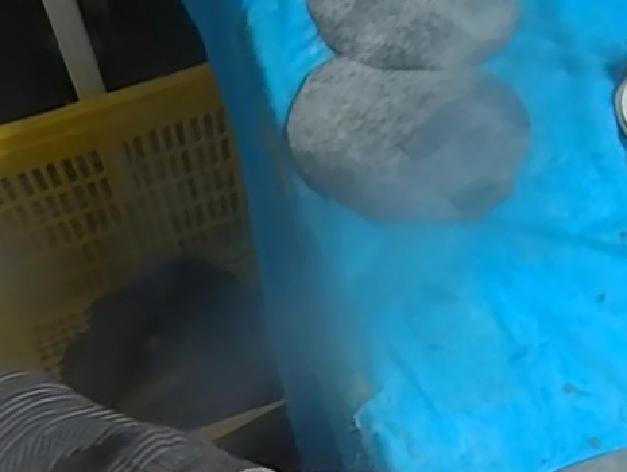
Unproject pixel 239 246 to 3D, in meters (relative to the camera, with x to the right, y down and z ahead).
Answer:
(-0.132, 0.018, 1.376)

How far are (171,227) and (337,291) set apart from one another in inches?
36.38

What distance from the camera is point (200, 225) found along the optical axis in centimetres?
134.3

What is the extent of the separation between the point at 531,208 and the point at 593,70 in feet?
0.440

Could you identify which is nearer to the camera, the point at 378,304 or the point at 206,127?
the point at 378,304

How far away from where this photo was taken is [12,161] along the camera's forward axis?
1053 mm

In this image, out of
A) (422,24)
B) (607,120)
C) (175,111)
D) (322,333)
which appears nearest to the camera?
(322,333)

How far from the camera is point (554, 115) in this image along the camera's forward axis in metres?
0.512

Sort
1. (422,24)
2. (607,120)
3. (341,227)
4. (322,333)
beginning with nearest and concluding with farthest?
1. (322,333)
2. (341,227)
3. (607,120)
4. (422,24)

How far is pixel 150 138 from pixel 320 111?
2.222 feet

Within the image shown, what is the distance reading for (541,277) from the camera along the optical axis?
436mm

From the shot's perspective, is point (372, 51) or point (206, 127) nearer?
point (372, 51)

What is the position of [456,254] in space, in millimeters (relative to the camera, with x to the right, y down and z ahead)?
(82, 11, 446)

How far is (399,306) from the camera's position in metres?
0.424

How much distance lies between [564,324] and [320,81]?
227 mm

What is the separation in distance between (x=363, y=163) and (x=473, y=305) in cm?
11.8

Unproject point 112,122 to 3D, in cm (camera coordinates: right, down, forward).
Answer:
(-28.2, -15.9, 108.7)

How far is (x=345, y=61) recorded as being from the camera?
21.26 inches

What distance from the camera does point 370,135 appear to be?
50.1 cm

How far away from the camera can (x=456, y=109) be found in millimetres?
513

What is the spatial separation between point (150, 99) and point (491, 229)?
73.7cm

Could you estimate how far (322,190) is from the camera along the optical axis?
47.4 cm

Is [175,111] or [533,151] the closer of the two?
[533,151]
